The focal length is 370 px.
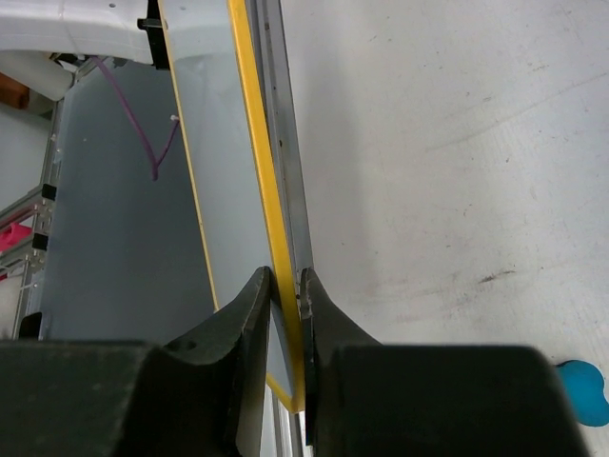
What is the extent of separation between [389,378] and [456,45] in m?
0.431

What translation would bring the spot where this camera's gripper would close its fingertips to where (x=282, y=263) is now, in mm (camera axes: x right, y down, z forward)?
(-2, -6, -17)

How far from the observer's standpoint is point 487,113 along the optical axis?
34.2 centimetres

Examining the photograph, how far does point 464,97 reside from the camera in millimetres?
359

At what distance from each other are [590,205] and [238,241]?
0.268m

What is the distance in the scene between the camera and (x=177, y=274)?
502 mm

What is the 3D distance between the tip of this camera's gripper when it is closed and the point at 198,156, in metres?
0.142

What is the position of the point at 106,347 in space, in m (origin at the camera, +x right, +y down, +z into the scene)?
(-0.018, 0.010, 0.034)

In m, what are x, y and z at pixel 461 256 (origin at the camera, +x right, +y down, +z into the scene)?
(0.134, 0.019, 0.319)

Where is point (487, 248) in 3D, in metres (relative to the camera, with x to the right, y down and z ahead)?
(0.153, 0.012, 0.310)

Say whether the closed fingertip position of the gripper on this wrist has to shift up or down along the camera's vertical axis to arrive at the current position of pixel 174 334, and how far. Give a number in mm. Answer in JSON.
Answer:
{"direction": "down", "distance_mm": 112}

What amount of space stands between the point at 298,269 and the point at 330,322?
315 millimetres

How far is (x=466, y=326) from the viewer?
0.301 metres

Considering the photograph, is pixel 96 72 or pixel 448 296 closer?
pixel 448 296

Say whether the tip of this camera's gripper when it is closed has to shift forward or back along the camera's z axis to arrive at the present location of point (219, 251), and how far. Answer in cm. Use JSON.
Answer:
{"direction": "forward", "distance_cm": 9.6}

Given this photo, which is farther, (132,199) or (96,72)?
(96,72)

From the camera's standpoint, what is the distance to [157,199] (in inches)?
22.54

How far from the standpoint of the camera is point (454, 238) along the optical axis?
0.326m

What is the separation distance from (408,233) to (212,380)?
0.319 m

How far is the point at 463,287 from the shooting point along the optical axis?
1.019 feet

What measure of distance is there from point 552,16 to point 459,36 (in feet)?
0.263

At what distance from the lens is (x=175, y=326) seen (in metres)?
0.477

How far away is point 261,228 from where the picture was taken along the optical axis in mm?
149

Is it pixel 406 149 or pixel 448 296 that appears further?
pixel 406 149

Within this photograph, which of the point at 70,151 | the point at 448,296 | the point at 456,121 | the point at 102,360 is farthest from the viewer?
the point at 70,151

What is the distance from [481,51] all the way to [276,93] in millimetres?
258

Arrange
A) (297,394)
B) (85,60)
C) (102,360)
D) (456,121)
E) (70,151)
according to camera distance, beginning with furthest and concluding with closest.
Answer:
(85,60) → (70,151) → (456,121) → (297,394) → (102,360)
